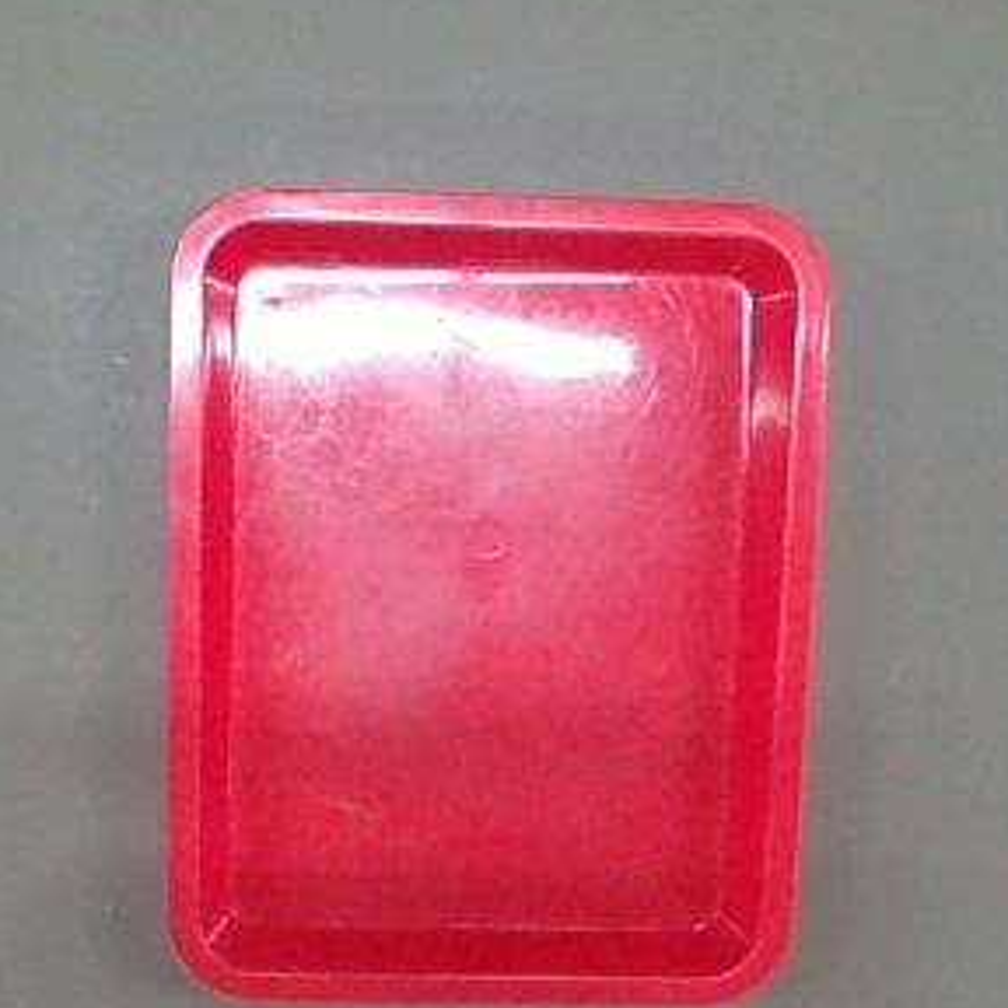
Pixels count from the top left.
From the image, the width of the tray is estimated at 26.7 cm.
